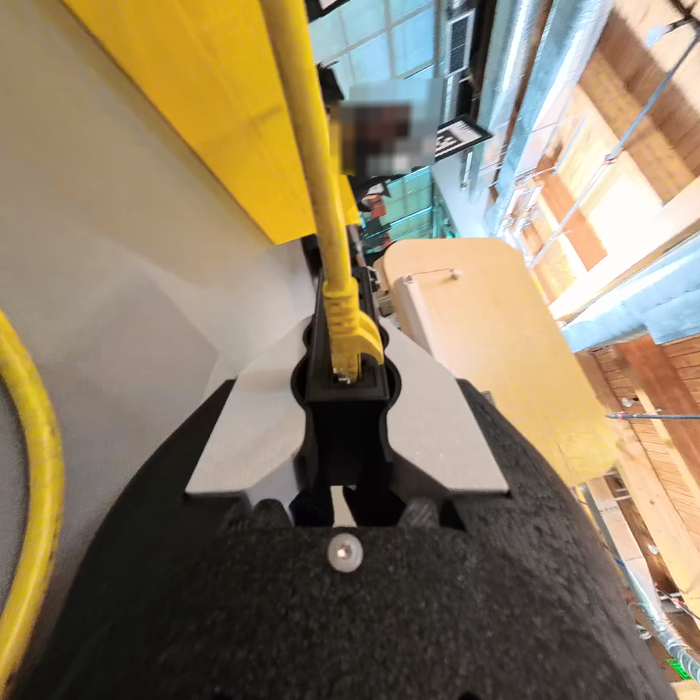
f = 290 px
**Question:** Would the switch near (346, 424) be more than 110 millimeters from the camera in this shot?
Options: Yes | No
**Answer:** No

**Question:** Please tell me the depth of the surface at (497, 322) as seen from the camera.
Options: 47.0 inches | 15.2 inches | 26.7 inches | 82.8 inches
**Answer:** 15.2 inches

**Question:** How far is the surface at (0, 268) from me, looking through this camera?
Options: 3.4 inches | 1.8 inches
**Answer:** 3.4 inches

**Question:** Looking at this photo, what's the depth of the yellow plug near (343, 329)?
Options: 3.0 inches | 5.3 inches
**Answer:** 3.0 inches

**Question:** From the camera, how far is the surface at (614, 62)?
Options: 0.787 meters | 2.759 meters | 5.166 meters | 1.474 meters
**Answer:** 2.759 meters

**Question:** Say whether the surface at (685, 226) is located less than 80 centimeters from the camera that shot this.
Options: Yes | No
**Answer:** No

